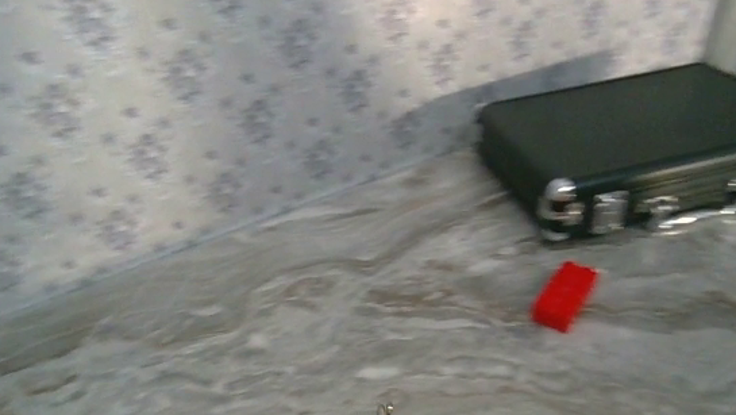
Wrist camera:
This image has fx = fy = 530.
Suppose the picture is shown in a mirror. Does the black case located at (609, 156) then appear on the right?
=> no
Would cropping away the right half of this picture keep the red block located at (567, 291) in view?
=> no
